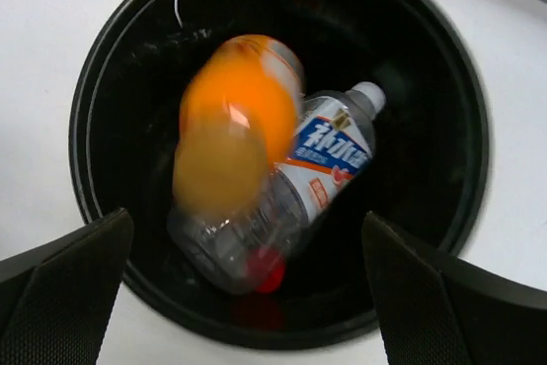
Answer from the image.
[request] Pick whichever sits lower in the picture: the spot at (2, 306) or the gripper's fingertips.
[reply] the spot at (2, 306)
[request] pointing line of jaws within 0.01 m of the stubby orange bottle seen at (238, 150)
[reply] no
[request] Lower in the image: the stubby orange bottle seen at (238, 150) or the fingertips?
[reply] the fingertips
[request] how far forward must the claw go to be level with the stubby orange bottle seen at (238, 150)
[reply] 0.063 m
